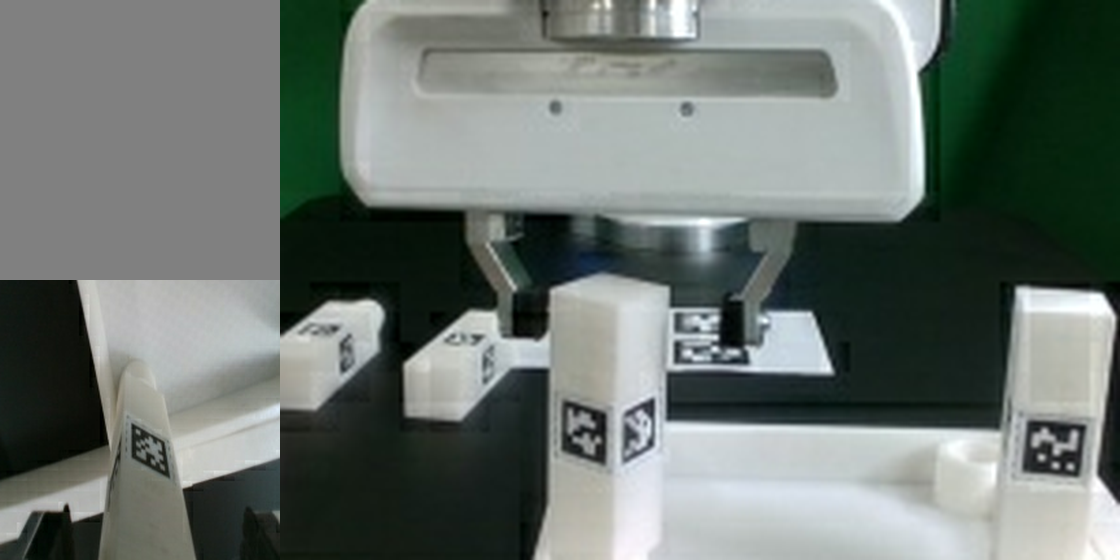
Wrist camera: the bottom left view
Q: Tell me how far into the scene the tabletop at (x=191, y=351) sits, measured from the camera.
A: 17.4 cm
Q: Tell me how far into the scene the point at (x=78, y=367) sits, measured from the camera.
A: 17.7 cm
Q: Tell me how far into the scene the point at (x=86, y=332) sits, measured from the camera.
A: 16.9 cm
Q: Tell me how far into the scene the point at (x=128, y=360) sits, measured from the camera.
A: 17.5 cm
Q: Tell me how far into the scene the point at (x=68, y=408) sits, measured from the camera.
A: 18.6 cm
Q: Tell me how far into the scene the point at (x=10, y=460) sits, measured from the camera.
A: 19.8 cm
